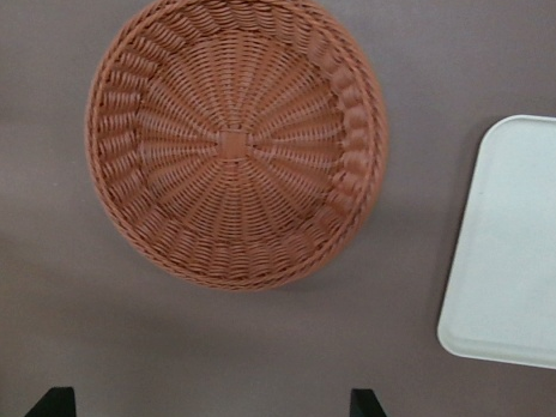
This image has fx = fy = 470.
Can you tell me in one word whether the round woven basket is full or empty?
Empty
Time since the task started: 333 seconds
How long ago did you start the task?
I started the task 333 seconds ago.
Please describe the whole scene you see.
A round, reddish-brown woven basket with nothing in it sits on a plain grey-brown surface. To its right is a pale, shallow tray with rounded corners, partly cut off by the edge of the view. Two dark gripper fingertips show at the bottom of the view.
What's the camera's distance to the wicker basket at (237, 132) in millimetres? Leave out the unit.
482
What's the camera depth reading for the tray at (536, 241) in millimetres? Leave out the unit.
498
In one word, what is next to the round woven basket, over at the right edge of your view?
Tray
Judging from the image, how far is the tray at (536, 241) from the spot at (414, 368) in millimetres? Leave out the unit.
194
